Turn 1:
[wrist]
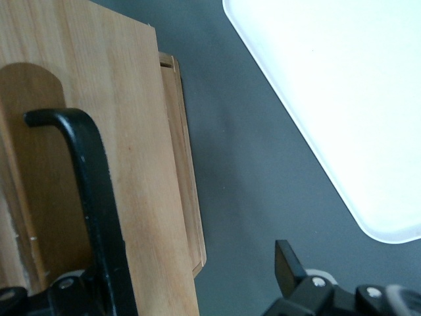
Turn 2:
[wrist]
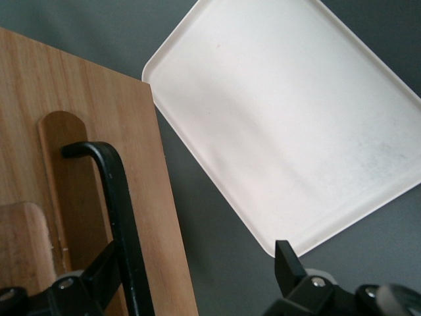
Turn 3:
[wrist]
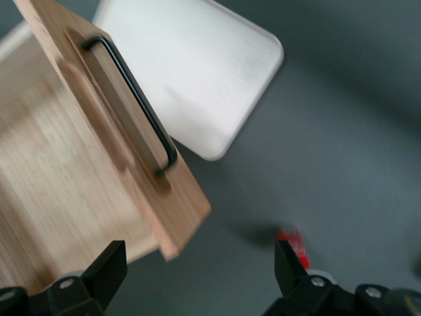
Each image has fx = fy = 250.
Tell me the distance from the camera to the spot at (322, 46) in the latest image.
Relative to the camera, the spot at (322, 46) in the latest image sits at a depth of 18.0 in.
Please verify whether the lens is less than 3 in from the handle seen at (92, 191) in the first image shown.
No.
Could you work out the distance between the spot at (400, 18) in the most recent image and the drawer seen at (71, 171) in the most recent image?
Straight-line distance, the spot at (400, 18) in the most recent image to the drawer seen at (71, 171) in the most recent image: 23.0 in.
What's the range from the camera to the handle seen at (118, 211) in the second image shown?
The camera's distance to the handle seen at (118, 211) in the second image shown comes out to 5.0 in.
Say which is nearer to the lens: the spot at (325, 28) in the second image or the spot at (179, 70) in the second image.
Of the spot at (325, 28) in the second image and the spot at (179, 70) in the second image, the shallower in depth is the spot at (325, 28) in the second image.
